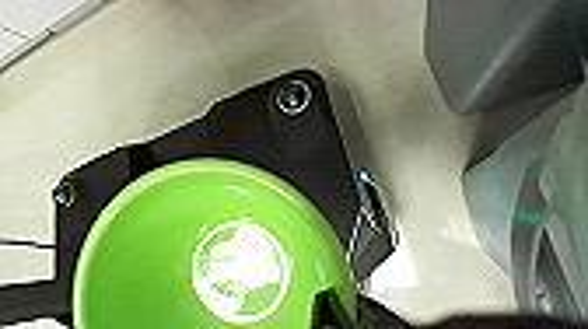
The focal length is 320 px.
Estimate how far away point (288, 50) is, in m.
0.827
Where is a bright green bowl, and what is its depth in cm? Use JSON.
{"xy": [218, 253], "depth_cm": 17.3}
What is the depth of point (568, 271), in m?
0.241
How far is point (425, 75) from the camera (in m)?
0.701
